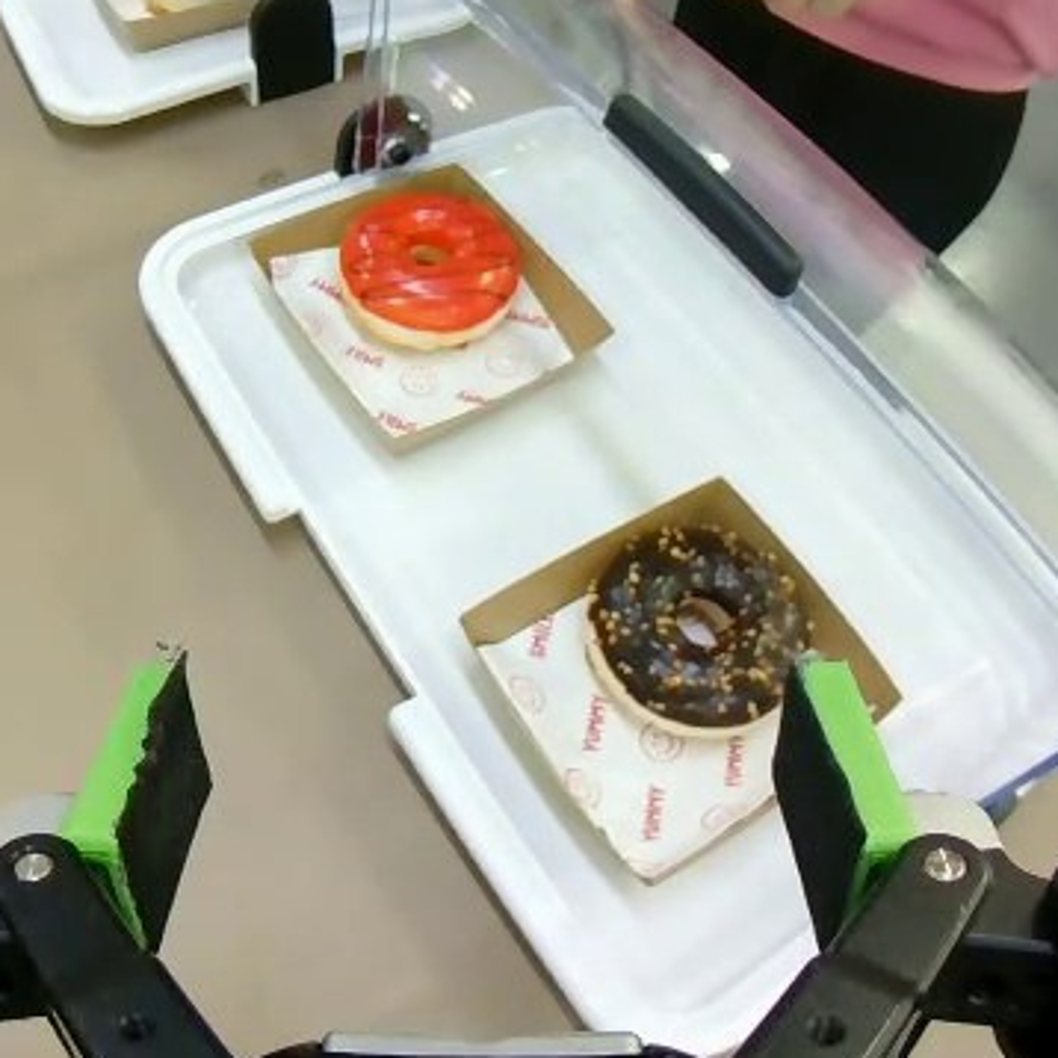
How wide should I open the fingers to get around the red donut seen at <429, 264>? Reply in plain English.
That'd be about 8.8 cm.
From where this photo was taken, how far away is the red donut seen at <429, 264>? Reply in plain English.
Depth: 52.4 cm.
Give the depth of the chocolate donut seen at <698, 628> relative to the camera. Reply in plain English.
Estimated at 42.8 cm.
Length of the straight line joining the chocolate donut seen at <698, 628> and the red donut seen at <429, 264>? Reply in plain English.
Somewhere around 21.8 cm.
